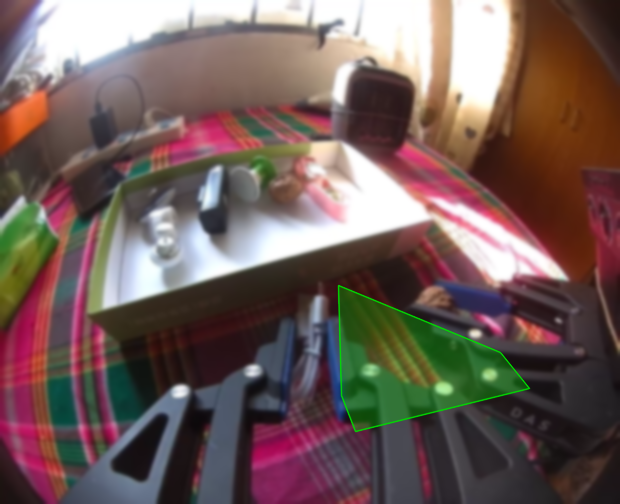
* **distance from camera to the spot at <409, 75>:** 39.8 cm
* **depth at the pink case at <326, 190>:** 21.1 cm
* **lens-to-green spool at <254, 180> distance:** 18.5 cm
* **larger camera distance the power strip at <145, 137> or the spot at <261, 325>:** the power strip at <145, 137>
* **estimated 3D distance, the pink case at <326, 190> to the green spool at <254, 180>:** 6.6 cm
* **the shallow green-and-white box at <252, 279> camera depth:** 12.3 cm
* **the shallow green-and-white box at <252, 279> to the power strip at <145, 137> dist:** 35.2 cm
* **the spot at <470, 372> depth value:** 8.2 cm
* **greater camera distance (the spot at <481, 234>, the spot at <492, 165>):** the spot at <492, 165>
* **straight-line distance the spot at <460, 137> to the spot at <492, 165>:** 19.9 cm
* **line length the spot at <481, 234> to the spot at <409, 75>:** 44.7 cm
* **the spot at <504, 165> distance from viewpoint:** 64.9 cm
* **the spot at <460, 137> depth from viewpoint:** 66.3 cm
